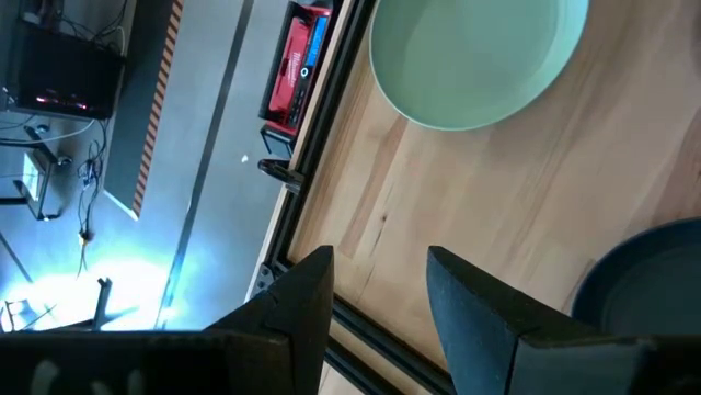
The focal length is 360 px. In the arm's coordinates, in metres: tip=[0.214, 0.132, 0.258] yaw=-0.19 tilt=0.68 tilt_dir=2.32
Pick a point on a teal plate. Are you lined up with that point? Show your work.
Teal plate: at (471, 55)
Spot straight below the gripper: (520, 228)
Offset right in the picture ≈ -0.040 m
Offset up in the picture ≈ 0.173 m
Picture right, in the arm's axes = (cos(yaw), sin(yaw)) = (cos(-0.19), sin(-0.19)) = (0.982, -0.189)
Picture up, in the arm's axes = (-sin(yaw), cos(yaw)) = (0.189, 0.982)
Move = offset right × picture right + offset up × picture up = -0.040 × (0.982, -0.189) + 0.173 × (0.189, 0.982) = (-0.007, 0.177) m
New position = tip + move = (0.214, 0.132) + (-0.007, 0.177) = (0.207, 0.309) m
Length of the move = √((-0.007)² + 0.177²) = 0.177 m
Lined up (within 0.02 m)? 0.177 ≥ 0.02, so no
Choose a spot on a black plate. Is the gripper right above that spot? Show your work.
Black plate: at (639, 294)
Spot straight below the gripper: (520, 228)
Offset right in the picture ≈ 0.087 m
Offset up in the picture ≈ -0.050 m
Picture right, in the arm's axes = (cos(yaw), sin(yaw)) = (cos(-0.19), sin(-0.19)) = (0.982, -0.189)
Picture up, in the arm's axes = (-sin(yaw), cos(yaw)) = (0.189, 0.982)
Move = offset right × picture right + offset up × picture up = 0.087 × (0.982, -0.189) + (-0.050) × (0.189, 0.982) = (0.076, -0.066) m
New position = tip + move = (0.214, 0.132) + (0.076, -0.066) = (0.290, 0.066) m
Length of the move = √(0.076² + (-0.066)²) = 0.101 m
Lined up (within 0.02 m)? 0.101 ≥ 0.02, so no
